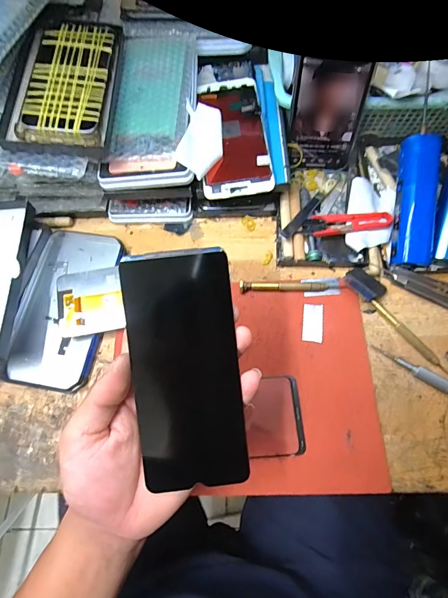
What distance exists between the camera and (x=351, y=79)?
0.340m

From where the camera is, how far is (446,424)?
1.054 ft

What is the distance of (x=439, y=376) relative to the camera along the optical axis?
12.79 inches

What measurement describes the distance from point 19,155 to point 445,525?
0.957m

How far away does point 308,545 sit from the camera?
39.4 centimetres

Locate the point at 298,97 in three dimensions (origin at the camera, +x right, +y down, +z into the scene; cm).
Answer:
(7.7, -20.7, 35.9)

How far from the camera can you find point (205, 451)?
0.234 m

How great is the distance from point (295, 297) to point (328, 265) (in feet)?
0.174

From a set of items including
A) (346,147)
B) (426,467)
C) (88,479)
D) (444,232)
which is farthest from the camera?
(346,147)

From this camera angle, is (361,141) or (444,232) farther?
(361,141)

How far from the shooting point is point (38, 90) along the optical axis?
342 millimetres

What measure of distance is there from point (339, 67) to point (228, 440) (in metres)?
0.347

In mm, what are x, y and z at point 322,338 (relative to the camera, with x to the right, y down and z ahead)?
(99, 40, 352)

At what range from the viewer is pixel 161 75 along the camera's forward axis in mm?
378

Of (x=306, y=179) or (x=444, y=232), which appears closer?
(x=444, y=232)

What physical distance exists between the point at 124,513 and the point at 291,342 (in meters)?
0.206

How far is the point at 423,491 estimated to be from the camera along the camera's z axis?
0.998ft

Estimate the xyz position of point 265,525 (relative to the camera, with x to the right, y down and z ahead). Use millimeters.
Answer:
(52, 282, 435)

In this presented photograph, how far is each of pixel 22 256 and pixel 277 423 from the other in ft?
1.010

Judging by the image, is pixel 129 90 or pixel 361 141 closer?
pixel 129 90

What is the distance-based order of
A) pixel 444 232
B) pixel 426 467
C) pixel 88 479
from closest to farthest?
pixel 88 479 < pixel 426 467 < pixel 444 232

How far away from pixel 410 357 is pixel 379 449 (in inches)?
3.69

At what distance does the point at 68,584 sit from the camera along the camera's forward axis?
0.240 meters
